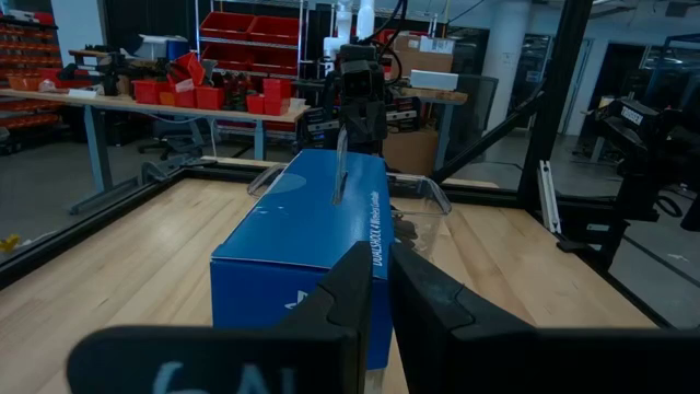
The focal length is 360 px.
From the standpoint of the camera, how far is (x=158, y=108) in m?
2.124

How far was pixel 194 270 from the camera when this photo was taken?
0.436 metres

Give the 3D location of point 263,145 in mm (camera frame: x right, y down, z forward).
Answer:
(-633, -391, 2508)

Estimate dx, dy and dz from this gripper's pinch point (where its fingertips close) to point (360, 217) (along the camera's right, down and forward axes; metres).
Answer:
(-0.006, -0.011, 0.064)

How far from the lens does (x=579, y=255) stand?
574mm

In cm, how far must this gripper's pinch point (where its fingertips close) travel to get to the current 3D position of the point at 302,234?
5.0

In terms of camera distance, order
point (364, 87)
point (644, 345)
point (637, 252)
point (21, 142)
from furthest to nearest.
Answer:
point (21, 142) → point (637, 252) → point (364, 87) → point (644, 345)

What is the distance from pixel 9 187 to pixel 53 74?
114.2 cm

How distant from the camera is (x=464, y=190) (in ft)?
2.589

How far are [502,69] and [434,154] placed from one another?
356.1 cm

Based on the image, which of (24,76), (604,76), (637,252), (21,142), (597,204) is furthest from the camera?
(604,76)

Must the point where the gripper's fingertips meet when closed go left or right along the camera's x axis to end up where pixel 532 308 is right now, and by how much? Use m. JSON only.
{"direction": "right", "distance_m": 0.208}

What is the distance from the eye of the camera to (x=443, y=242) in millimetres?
573

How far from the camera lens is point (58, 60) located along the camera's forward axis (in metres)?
4.181

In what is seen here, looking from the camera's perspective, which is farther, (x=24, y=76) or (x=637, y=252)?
(x=637, y=252)

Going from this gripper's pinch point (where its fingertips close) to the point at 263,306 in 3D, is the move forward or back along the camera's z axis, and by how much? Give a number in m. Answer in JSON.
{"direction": "forward", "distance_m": 0.019}

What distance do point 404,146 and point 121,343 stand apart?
7.760ft

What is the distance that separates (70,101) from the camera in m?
2.199

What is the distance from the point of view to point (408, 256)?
0.093m

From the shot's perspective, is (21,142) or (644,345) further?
(21,142)

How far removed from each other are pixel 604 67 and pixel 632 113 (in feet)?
17.819

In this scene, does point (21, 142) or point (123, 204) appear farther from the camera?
point (21, 142)

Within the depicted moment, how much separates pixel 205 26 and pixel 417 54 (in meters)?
3.028

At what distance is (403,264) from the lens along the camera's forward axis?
0.088m

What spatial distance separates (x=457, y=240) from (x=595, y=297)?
0.201m

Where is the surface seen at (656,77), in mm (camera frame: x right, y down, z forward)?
(4095, -1656, 4713)

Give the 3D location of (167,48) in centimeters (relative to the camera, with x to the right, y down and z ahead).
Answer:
(-211.9, -174.0, 403.0)
